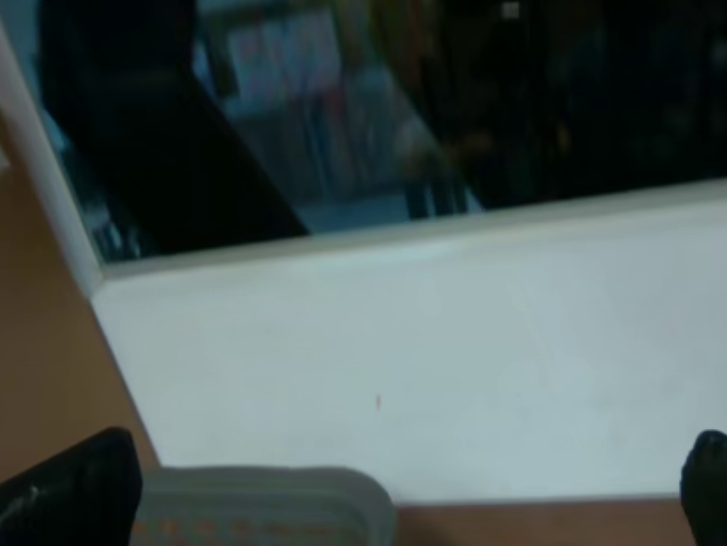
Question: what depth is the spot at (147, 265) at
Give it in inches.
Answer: 29.0 inches.

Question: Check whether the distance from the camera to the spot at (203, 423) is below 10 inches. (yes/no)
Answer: No.

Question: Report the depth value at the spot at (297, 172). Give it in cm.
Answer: 65.1 centimeters.

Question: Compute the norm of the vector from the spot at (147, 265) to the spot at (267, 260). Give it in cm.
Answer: 16.4 centimeters.

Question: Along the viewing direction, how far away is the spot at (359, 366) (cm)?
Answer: 71.6 centimeters.

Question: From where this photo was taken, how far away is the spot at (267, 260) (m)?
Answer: 0.688 meters.

